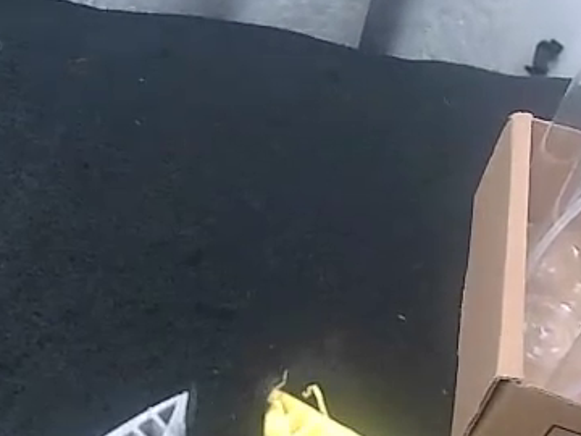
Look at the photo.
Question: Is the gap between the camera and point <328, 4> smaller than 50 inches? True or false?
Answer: true

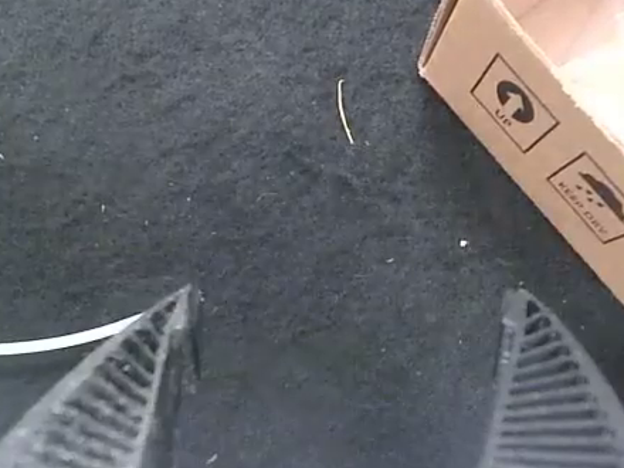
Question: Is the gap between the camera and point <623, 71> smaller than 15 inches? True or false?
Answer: true

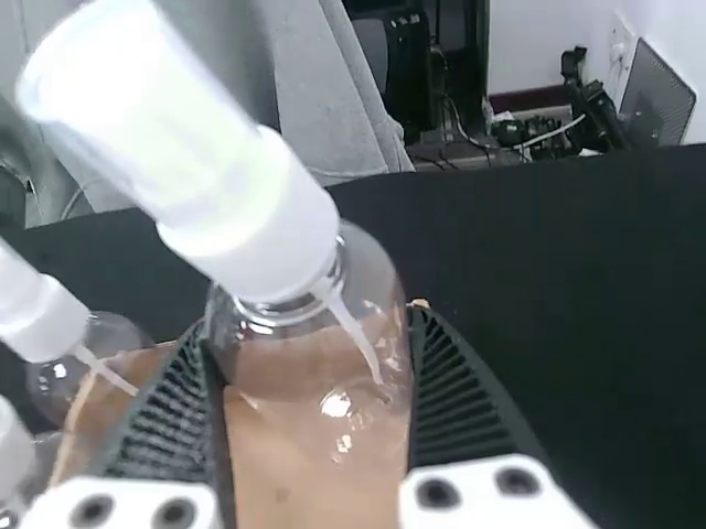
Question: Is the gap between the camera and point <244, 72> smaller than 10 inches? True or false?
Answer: false

